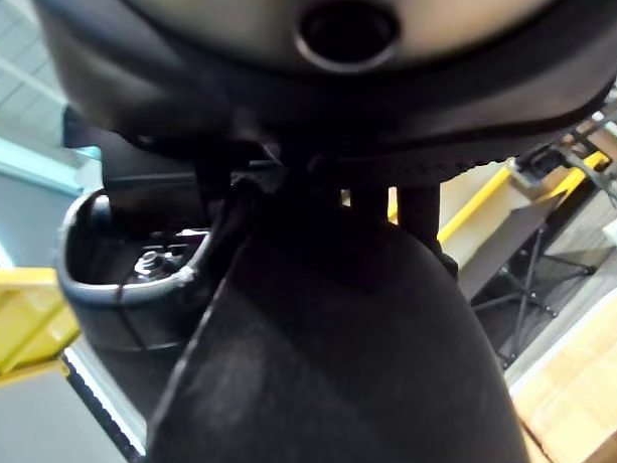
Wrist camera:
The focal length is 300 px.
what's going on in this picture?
it's a tilted, blurry close-up of black and grey machine parts, with yellow objects and a floor in the background.
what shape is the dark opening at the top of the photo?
it's round.
What's the 3D distance point <505, 136> to point <396, 95>? A rough figure will do.
3 cm.
How far apart are point <164, 366> and the housing @ <330, 362> in real space, point to point? A rough figure will do.
3 cm.
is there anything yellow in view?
yes, in the background
In this picture, how far from the camera is the housing @ <330, 362>? A rough figure will do.
6 cm.
If you stretched a string from point <368, 157> straight to point <526, 140>, how long would it be? A rough figure will do.
3 cm.
